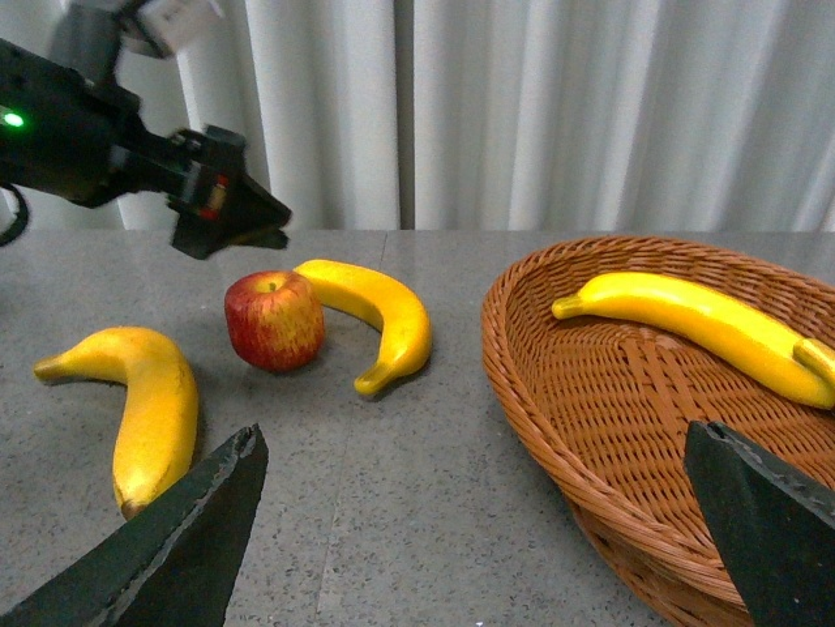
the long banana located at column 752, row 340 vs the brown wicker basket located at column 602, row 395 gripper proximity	the brown wicker basket
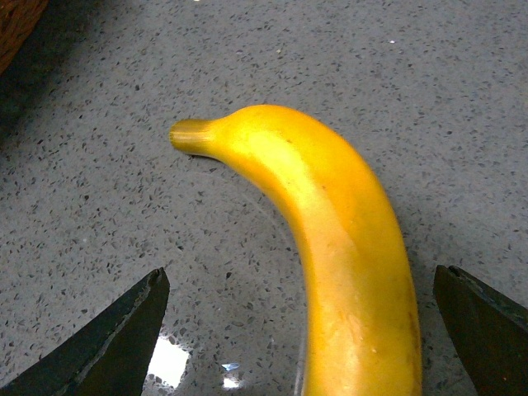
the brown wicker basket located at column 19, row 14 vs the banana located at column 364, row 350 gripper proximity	the banana
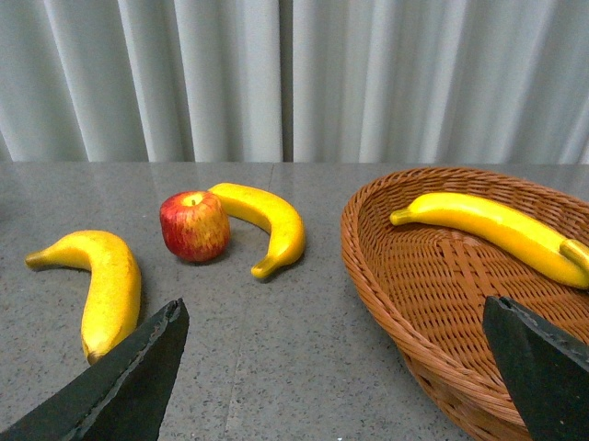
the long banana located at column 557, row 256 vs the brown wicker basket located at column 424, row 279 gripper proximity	the brown wicker basket
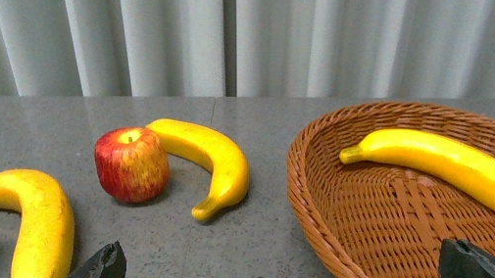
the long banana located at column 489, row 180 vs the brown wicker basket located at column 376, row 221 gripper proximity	the brown wicker basket
